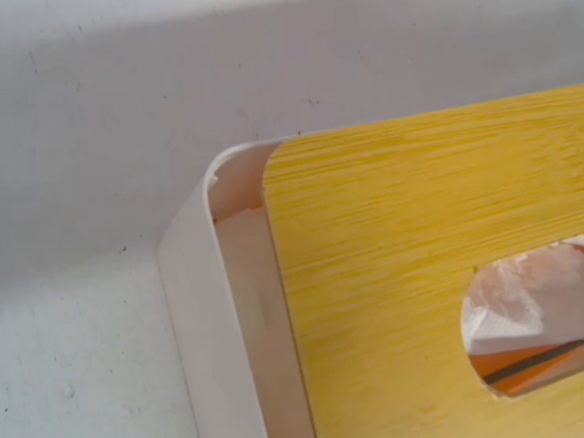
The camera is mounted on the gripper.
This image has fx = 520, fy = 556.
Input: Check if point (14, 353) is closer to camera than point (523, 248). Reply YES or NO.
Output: NO
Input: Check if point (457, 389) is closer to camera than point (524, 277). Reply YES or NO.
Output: YES
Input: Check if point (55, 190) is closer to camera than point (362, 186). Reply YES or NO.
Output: NO
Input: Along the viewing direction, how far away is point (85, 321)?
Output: 214mm
